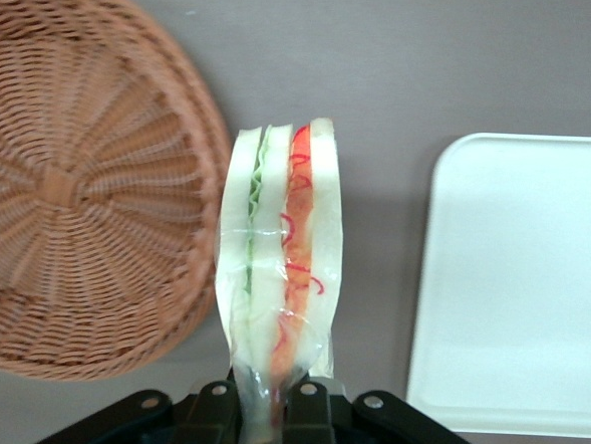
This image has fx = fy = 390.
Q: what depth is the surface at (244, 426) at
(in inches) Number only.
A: 4.7
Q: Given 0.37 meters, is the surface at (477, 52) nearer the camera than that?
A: yes
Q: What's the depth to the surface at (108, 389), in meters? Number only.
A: 0.367
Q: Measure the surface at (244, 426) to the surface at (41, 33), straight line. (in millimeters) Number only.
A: 304
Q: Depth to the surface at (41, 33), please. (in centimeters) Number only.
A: 28.3
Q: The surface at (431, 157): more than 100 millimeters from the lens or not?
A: yes
